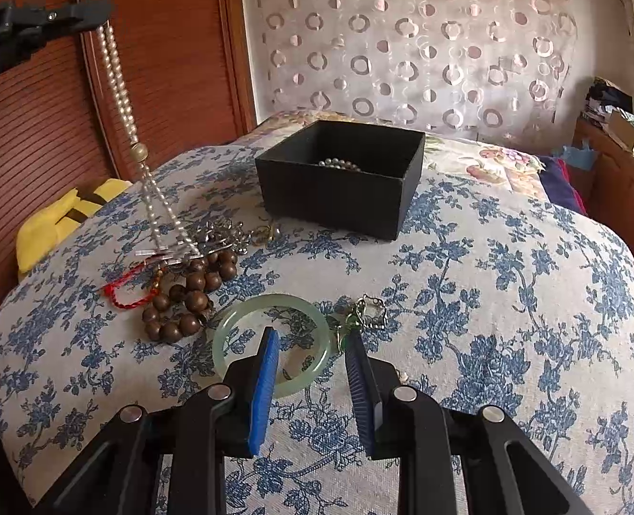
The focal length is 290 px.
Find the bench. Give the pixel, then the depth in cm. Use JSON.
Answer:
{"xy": [480, 277], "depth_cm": 19.6}

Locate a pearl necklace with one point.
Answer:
[120, 81]

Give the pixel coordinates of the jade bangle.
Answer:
(322, 339)

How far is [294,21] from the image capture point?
5.281 feet

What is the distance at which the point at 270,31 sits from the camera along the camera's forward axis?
5.596 ft

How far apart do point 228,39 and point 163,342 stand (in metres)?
1.39

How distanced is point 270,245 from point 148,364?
0.435ft

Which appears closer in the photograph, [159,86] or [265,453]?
[265,453]

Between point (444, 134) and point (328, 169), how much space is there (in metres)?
1.99

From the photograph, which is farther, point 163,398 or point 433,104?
point 433,104

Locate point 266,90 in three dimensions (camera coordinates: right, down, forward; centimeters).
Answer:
(-39.9, -133.9, 206.0)

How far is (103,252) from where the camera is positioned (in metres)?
0.25

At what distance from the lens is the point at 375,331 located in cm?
17.1

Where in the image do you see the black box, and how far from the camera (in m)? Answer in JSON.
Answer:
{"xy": [337, 196], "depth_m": 0.226}

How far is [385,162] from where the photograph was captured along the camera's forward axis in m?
0.30

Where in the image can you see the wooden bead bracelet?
[184, 296]

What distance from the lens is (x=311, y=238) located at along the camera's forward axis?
24.1cm

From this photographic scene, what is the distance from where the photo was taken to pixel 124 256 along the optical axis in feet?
0.80

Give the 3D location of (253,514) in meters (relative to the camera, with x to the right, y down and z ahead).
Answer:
(-0.029, 0.118, 0.094)

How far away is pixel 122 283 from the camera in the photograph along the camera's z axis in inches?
8.48

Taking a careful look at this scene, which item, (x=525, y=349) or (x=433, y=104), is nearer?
(x=525, y=349)

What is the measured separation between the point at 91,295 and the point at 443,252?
0.31 meters
